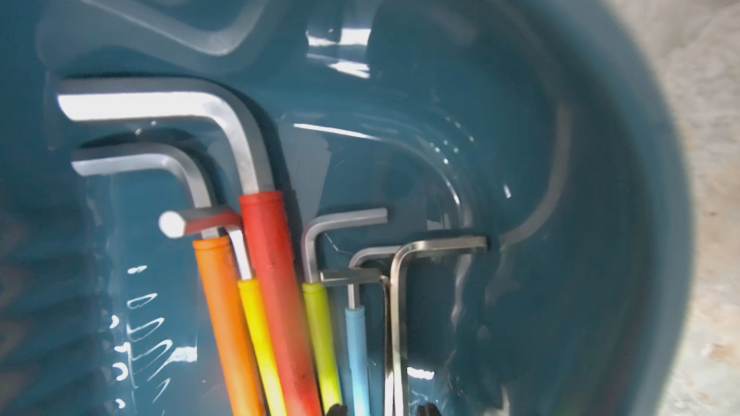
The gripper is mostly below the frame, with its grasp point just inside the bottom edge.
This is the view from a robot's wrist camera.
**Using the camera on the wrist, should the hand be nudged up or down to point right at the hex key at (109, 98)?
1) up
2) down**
1

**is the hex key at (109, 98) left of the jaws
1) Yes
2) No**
1

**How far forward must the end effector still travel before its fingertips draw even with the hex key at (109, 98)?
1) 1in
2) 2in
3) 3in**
1

